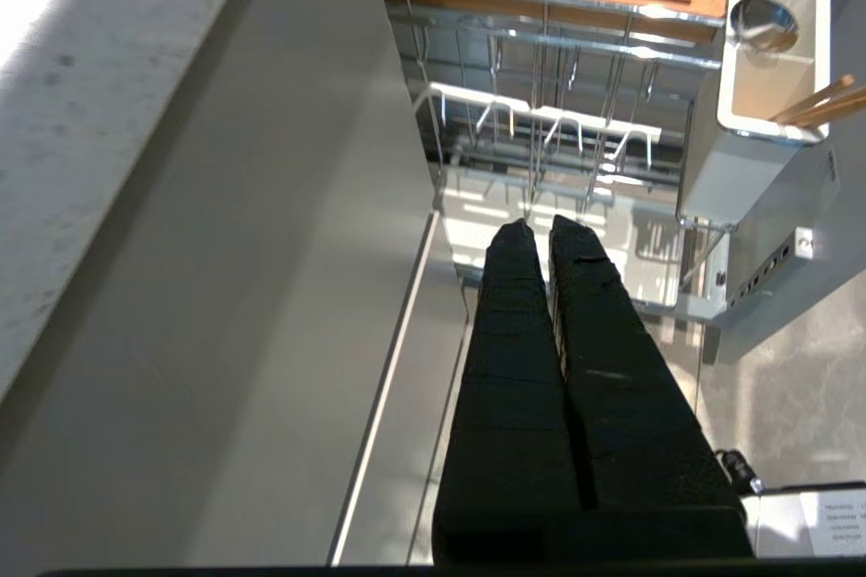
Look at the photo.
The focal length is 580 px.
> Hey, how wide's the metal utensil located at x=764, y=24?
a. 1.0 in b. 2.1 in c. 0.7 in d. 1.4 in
b.
